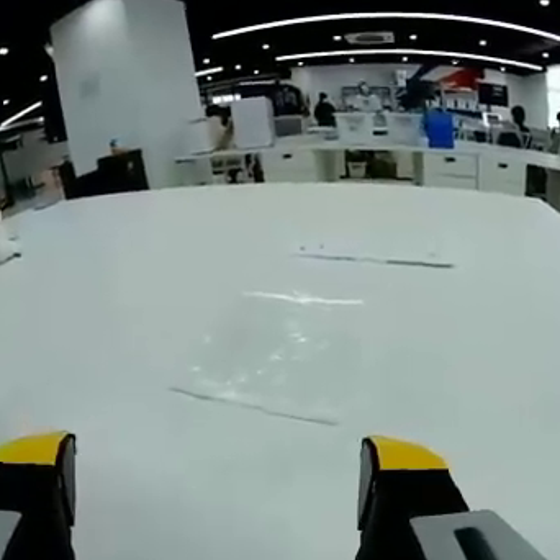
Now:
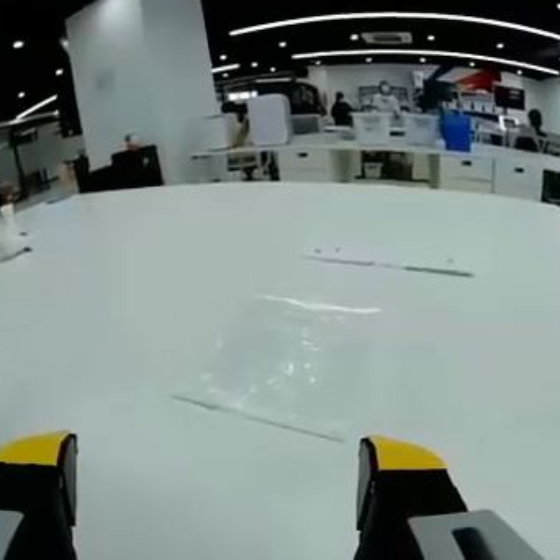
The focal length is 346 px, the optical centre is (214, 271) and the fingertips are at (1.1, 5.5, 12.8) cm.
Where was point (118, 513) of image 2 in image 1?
[117, 508]
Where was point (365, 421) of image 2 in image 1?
[356, 407]
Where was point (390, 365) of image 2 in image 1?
[378, 354]
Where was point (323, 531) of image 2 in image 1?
[320, 514]
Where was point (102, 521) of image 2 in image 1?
[101, 519]
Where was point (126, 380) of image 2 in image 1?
[121, 376]
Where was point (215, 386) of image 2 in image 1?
[208, 378]
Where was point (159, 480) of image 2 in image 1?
[157, 469]
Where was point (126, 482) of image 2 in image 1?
[125, 472]
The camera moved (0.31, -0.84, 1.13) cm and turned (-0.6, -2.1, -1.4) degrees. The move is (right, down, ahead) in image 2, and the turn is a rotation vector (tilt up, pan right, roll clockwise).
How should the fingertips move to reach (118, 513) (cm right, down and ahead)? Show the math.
Match in image 1: (117, 508)
Lens distortion: too large to triangulate
Depth ≈ 20.8 cm
Right of the camera ≈ -7.2 cm
Down from the camera ≈ 18.4 cm
Offset = (right, down, depth) - fingertips = (-7.2, 18.4, 20.8) - (1.1, 5.5, 12.8) = (-8.3, 12.9, 8.0) cm
Would the fingertips close on that exact spot? no
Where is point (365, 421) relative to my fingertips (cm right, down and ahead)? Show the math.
Match in image 1: (356, 407)
Lens distortion: too large to triangulate
Depth ≈ 25.7 cm
Right of the camera ≈ 13.1 cm
Down from the camera ≈ 13.0 cm
Offset = (right, down, depth) - fingertips = (13.1, 13.0, 25.7) - (1.1, 5.5, 12.8) = (12.0, 7.5, 12.9) cm
Would the fingertips close on that exact spot? no
